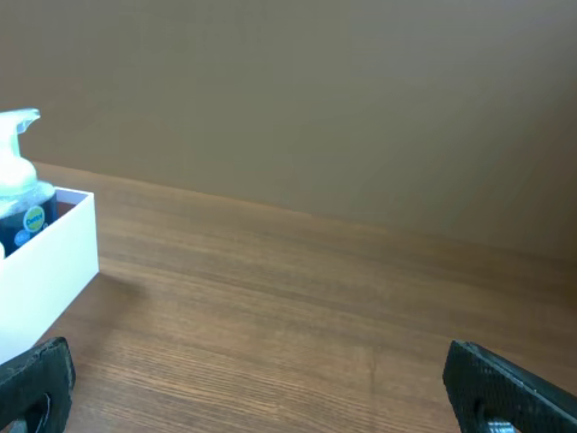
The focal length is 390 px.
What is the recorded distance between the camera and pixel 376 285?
0.475m

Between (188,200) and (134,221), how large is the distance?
4.15 inches

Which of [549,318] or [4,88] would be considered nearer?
[549,318]

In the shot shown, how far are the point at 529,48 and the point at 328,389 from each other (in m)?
0.481

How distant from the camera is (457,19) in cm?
49.6

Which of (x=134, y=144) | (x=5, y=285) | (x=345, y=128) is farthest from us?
(x=134, y=144)

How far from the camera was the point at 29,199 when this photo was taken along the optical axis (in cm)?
31.9

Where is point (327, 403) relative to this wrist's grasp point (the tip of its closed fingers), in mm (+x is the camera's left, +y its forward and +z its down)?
(-36, 216, 114)

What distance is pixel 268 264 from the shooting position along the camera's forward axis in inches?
18.91

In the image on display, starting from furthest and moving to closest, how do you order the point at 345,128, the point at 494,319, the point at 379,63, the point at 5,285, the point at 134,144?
the point at 134,144 > the point at 345,128 > the point at 379,63 > the point at 494,319 > the point at 5,285

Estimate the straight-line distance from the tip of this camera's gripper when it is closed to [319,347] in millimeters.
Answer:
287

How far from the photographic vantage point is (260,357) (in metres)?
0.341

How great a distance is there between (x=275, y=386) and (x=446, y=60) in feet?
1.487

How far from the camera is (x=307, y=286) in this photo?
0.449m

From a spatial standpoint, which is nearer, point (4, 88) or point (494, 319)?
point (494, 319)

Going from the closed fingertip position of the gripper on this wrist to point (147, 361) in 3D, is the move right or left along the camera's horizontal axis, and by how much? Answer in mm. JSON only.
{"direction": "left", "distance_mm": 112}

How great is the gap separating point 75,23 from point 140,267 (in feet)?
1.255

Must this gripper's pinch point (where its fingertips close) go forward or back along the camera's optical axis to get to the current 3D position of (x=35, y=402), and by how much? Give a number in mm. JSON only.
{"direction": "back", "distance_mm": 19}

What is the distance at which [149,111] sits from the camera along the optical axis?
0.589 metres

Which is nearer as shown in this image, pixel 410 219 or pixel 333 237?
pixel 333 237

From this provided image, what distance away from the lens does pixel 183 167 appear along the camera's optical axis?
0.624 metres

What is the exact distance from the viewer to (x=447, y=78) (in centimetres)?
52.8

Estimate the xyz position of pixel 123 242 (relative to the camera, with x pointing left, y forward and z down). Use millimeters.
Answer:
(203, 468, 32)

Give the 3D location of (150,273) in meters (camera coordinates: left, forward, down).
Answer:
(0.152, 0.423, 0.063)

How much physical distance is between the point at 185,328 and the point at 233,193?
1.021 ft

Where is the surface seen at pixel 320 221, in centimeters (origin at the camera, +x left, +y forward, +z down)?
(-4.9, 61.2, 0.9)

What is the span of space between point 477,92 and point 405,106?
94 millimetres
